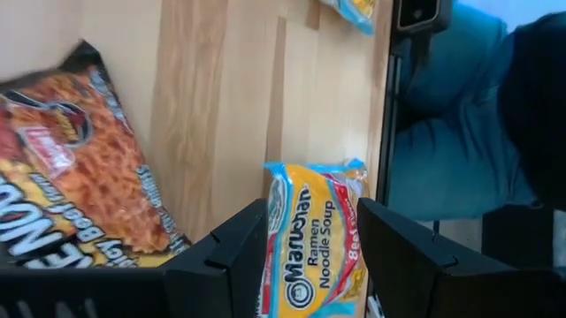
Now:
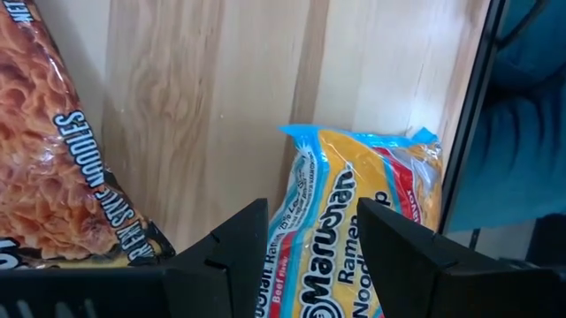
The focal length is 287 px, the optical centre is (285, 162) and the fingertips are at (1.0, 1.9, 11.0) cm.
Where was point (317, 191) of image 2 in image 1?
[288, 203]
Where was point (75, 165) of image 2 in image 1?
[147, 196]
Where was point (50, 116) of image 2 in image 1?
[134, 168]
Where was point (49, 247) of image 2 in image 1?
[137, 245]
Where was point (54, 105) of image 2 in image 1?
[136, 162]
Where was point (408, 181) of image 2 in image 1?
[344, 193]
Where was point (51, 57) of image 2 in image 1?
[133, 136]
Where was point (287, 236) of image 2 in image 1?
[271, 236]
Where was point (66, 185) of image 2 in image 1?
[144, 208]
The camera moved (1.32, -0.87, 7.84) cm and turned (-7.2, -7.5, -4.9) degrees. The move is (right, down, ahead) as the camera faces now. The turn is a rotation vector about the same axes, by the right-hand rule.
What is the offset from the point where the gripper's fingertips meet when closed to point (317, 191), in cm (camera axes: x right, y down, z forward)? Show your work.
Match in image 1: (288, 203)
Lens distortion: small, but the point shifts too little to triangulate reliably
Depth by eye ≈ 14.1 cm
Right of the camera = (x - centre x) * depth / focal length = (317 - 285) * 14.1 / 287 = 1.6 cm
Down from the camera = (y - centre y) * depth / focal length = (191 - 162) * 14.1 / 287 = 1.4 cm
From the fingertips = (right, down, depth) - fingertips = (1.6, 1.4, 14.1) - (1.0, 1.9, 11.0) = (0.6, -0.5, 3.1) cm
Would closing now pinch that exact spot? no
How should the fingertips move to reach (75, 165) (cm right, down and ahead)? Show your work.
Match in image 1: (147, 196)
Lens distortion: small
Without the rotation = (147, 196) rotated by (7.2, 7.5, 4.9) degrees = (190, 149)
Shift in x = 190 - 75 = 115 px
Pixels from centre = 190 - 285 = -95 px
Depth = (focal length * move right - pixels from centre * move ahead) / shift = (287 * 1.32 - (-95) * 7.84) / 115 = (378.84 - (-744.8)) / 115 = 1123.64 / 115 = 9.8 cm
Right of the camera = (x - centre x) * depth / focal length = (75 - 285) * 9.8 / 287 = -7.2 cm
Down from the camera = (y - centre y) * depth / focal length = (165 - 162) * 9.8 / 287 = 0.1 cm
From the fingertips = (right, down, depth) - fingertips = (-7.2, 0.1, 9.8) - (1.0, 1.9, 11.0) = (-8.2, -1.8, -1.2) cm
Would closing now pinch that exact spot? no
